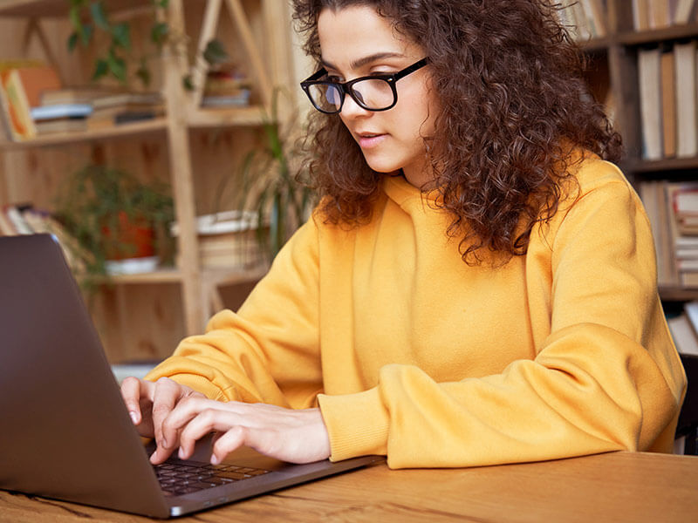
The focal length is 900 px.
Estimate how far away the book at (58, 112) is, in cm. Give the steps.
Opposite edges: (30, 114), (93, 109)
Actual size ≈ 20.7 cm
Size in the image = √((93 - 30)² + (114 - 109)²) = 63 px
Depth = focal length · actual size / size in the image = 900 · 20.7 / 63 = 295.7 cm
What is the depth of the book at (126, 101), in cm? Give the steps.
Opposite edges: (91, 102), (161, 98)
Actual size ≈ 22.5 cm
Size in the image = √((161 - 91)² + (102 - 98)²) = 70 px
Depth = focal length · actual size / size in the image = 900 · 22.5 / 70 = 289.3 cm
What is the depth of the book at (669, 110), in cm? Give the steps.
Opposite edges: (667, 51), (670, 157)
Actual size ≈ 28.6 cm
Size in the image = √((670 - 667)² + (157 - 51)²) = 106 px
Depth = focal length · actual size / size in the image = 900 · 28.6 / 106 = 242.8 cm
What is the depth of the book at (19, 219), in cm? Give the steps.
Opposite edges: (9, 206), (25, 234)
Actual size ≈ 11.1 cm
Size in the image = √((25 - 9)² + (234 - 206)²) = 32 px
Depth = focal length · actual size / size in the image = 900 · 11.1 / 32 = 312.2 cm
